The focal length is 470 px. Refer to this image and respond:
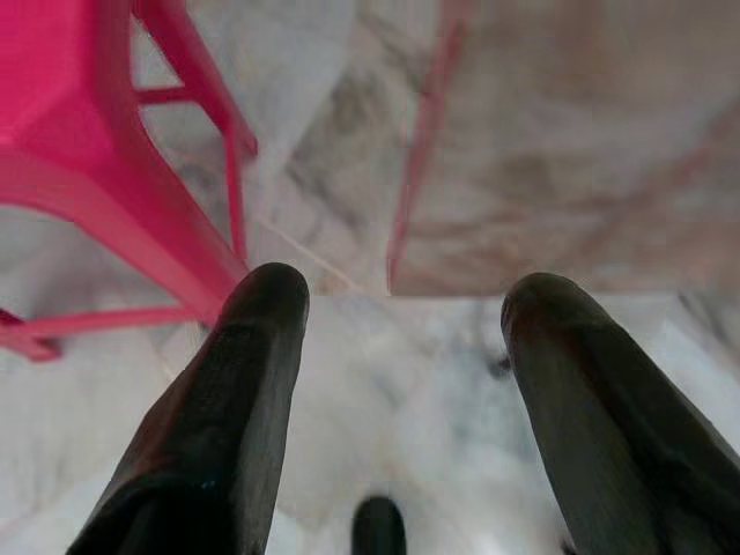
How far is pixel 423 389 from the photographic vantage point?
0.671m

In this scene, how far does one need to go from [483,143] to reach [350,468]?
53.4 centimetres

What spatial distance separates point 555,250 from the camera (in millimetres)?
344

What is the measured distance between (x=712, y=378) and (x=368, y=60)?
76.2 centimetres

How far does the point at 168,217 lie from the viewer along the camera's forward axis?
1.314 ft

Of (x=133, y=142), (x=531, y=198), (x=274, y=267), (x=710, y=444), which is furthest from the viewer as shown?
(x=133, y=142)

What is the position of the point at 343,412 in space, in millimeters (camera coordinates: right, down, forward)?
(-40, 187, 657)

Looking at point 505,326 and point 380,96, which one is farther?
point 380,96

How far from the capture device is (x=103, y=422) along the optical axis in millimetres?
641

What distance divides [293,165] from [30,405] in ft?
1.685

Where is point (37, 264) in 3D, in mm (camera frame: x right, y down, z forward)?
(-522, -23, 724)

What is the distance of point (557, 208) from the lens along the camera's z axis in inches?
11.04

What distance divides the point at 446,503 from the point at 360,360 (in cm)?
22.5

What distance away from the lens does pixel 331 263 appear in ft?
2.350

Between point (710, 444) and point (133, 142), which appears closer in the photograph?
point (710, 444)

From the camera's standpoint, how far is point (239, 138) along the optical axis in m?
0.708

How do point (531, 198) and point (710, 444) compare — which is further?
point (531, 198)

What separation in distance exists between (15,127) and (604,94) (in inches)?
11.99

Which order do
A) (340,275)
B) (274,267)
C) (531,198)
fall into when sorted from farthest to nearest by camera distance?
(340,275) > (531,198) > (274,267)

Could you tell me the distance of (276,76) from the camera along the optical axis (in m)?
0.821

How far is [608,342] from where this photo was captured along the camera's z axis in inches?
2.82

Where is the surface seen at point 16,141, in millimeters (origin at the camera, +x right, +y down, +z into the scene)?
(-202, -78, 263)

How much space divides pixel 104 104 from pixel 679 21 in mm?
326
